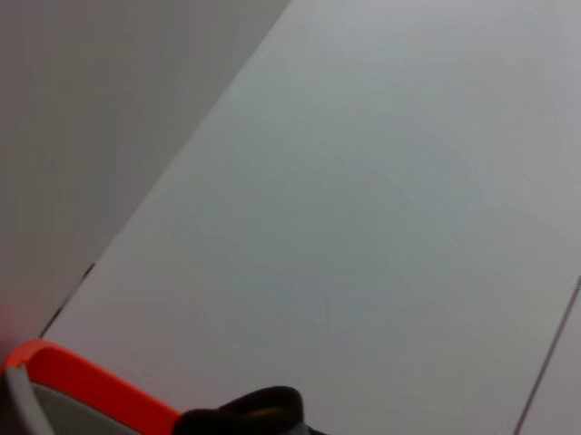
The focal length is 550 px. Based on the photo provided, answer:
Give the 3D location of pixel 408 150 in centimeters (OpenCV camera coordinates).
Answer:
(12.4, -7.1, 55.9)

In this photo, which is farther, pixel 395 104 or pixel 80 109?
pixel 395 104

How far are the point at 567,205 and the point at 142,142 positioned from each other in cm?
42.0

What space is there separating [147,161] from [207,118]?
10.1cm

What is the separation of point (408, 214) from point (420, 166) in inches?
2.06

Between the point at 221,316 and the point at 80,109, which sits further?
the point at 221,316

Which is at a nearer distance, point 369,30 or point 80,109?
point 80,109

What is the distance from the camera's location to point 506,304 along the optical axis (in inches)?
21.06

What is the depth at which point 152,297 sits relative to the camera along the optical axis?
500 mm

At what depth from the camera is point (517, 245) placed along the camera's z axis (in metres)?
0.548

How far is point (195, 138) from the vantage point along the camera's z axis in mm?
536

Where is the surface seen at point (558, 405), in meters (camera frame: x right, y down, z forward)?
(0.255, 0.172, 0.519)

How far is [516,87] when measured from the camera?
0.592 meters

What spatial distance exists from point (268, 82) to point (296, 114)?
43 mm

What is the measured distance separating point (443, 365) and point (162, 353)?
0.257 m

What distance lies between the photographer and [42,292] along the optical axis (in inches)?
16.51

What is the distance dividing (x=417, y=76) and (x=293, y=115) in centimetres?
13.7

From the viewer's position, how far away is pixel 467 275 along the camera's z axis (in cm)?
53.8

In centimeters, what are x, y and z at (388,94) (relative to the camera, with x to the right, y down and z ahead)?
(10.7, -12.9, 56.7)

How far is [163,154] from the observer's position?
19.31 inches

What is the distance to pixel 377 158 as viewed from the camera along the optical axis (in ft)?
1.817
